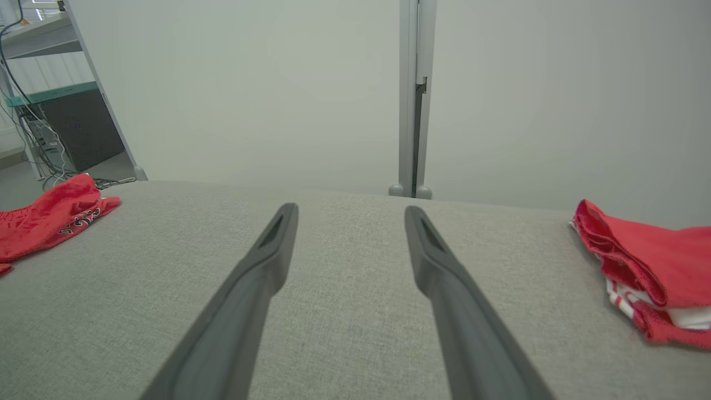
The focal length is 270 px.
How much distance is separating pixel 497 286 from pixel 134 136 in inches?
47.39

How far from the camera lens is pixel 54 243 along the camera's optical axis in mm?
353

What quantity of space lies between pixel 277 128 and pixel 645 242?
0.746 metres

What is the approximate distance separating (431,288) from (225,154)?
914 millimetres

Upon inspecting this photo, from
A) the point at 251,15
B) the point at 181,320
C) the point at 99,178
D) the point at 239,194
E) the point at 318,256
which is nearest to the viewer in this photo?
the point at 181,320

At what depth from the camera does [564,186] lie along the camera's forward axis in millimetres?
596

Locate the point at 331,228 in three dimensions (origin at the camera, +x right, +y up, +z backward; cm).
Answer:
(-2.8, -3.9, -34.6)

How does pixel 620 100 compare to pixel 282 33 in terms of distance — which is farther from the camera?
pixel 282 33

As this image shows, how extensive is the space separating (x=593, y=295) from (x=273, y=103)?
0.733 meters

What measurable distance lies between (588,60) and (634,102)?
0.122 metres

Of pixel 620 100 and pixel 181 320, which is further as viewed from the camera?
pixel 620 100

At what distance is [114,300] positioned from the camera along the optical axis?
261 mm

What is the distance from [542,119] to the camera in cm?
54.7

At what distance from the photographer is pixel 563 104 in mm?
523

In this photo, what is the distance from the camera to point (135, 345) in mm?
218

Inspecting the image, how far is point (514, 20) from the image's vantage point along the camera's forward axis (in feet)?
1.584

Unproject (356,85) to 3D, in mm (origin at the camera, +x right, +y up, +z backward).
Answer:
(8, 262, -632)

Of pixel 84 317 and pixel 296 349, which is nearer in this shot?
pixel 296 349

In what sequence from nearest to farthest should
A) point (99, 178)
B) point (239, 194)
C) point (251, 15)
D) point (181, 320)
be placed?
point (181, 320) → point (239, 194) → point (251, 15) → point (99, 178)

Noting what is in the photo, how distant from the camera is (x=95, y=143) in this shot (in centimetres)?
185.7

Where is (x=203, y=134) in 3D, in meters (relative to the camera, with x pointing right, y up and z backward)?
(-0.476, 0.201, -0.851)

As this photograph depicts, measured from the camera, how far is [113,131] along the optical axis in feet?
6.467

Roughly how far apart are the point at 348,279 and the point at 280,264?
0.618 ft
